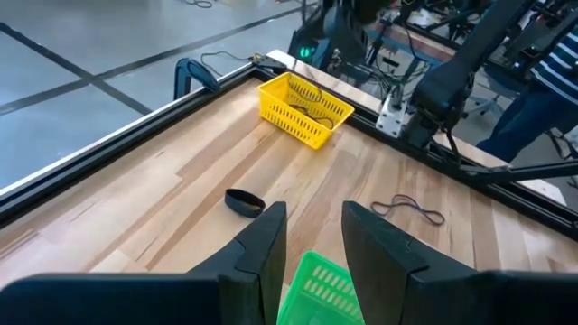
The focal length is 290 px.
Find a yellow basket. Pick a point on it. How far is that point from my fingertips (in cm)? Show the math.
Where the fingertips would meet: at (318, 216), depth ≈ 11.0 cm
Yellow basket: at (316, 107), depth ≈ 57.8 cm
Forward = object depth - fingertip depth = 57.8 - 11.0 = 46.8 cm
Right of the fingertips ≈ 4.0 cm
Down from the fingertips ≈ -13.2 cm
Straight-line distance = sqrt(forward^2 + right^2 + down^2) = sqrt(46.8^2 + 4.0^2 + (-13.2)^2) = 48.8 cm
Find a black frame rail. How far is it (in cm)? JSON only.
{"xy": [23, 199], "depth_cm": 29.1}
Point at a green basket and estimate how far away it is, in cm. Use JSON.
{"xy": [320, 302], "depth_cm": 31.4}
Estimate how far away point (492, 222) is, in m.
0.508
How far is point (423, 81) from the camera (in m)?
0.522
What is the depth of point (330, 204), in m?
0.431
